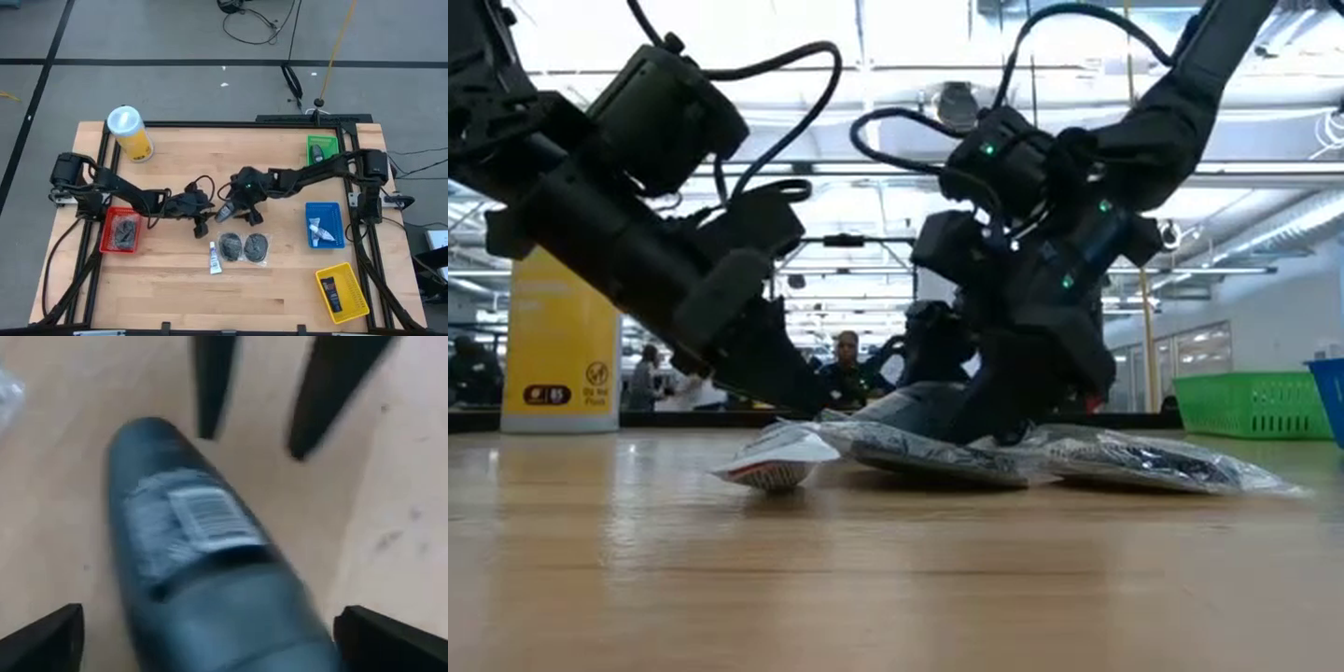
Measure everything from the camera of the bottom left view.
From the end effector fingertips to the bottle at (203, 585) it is 3 cm.
